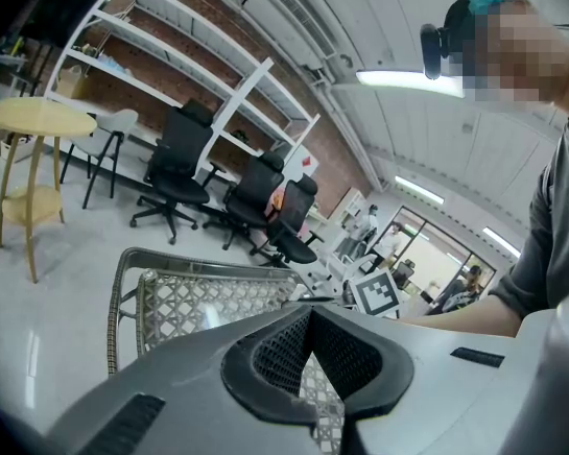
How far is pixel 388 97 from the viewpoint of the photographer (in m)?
1.535

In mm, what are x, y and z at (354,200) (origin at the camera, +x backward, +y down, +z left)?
(-3958, -728, -1871)

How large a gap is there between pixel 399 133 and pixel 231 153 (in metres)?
2.769

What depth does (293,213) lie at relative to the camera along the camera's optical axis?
5.576 ft

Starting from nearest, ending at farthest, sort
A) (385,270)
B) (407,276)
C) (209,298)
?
(385,270)
(209,298)
(407,276)

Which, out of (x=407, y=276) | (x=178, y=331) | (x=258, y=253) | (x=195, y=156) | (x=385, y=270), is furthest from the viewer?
(x=407, y=276)

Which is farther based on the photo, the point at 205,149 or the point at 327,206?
the point at 327,206

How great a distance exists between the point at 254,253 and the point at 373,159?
12.589 feet

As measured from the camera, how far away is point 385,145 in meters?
2.646

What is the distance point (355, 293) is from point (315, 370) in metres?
0.294

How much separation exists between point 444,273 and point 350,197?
336.8 cm

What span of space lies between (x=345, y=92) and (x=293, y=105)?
1.164m

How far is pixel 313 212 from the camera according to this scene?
3139 mm

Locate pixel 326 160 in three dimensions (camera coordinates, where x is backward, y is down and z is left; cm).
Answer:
(-310.2, -143.1, -85.6)

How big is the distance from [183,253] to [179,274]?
1.039 metres

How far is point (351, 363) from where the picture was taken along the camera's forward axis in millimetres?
64

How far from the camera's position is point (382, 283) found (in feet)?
0.627

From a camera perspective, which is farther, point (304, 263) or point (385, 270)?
point (304, 263)

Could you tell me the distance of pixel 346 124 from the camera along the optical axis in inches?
94.27

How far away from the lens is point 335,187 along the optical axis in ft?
12.170

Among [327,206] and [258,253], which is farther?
[327,206]

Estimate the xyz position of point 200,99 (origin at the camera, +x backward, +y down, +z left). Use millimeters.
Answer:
(-1576, -1583, 1091)

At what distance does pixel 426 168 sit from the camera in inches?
85.17
